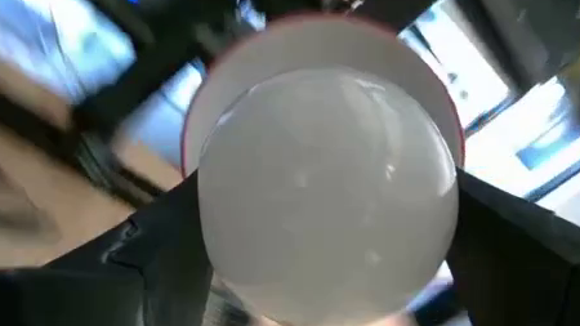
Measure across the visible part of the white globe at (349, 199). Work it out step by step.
True span ≈ 5.2 cm
Edges: (200, 199), (456, 199)
Span in the image = 456 − 200 = 256 px
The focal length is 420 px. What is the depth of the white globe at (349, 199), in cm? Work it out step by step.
Depth = focal length × true span / span in the image = 420 × 5.2 / 256 = 8.5 cm
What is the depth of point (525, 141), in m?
4.495
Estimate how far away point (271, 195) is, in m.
0.081
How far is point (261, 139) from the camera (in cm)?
8.3
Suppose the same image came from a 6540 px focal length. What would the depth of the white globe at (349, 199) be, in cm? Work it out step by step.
Depth = focal length × true span / span in the image = 6540 × 5.2 / 256 = 132.8 cm
